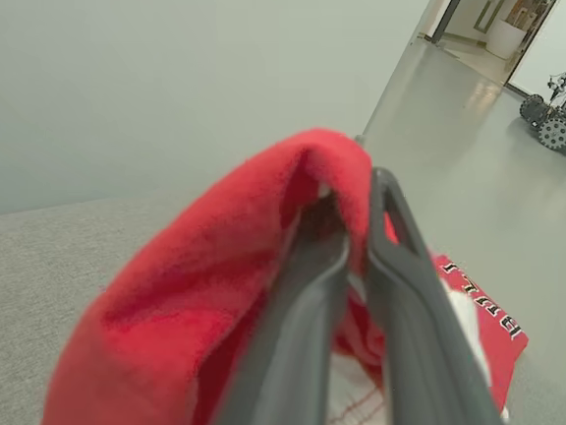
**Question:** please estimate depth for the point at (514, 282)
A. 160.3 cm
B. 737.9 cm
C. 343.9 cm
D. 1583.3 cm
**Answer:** A. 160.3 cm

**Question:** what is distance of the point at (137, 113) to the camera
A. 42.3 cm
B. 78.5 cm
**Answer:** B. 78.5 cm

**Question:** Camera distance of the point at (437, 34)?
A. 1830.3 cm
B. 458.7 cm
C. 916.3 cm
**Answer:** B. 458.7 cm

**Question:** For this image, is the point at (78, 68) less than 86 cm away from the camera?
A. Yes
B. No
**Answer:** A. Yes

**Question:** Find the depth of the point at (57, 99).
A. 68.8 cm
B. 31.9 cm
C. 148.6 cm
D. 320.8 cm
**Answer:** A. 68.8 cm

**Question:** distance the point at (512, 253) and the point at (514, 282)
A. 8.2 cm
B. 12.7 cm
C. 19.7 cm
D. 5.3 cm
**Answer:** C. 19.7 cm

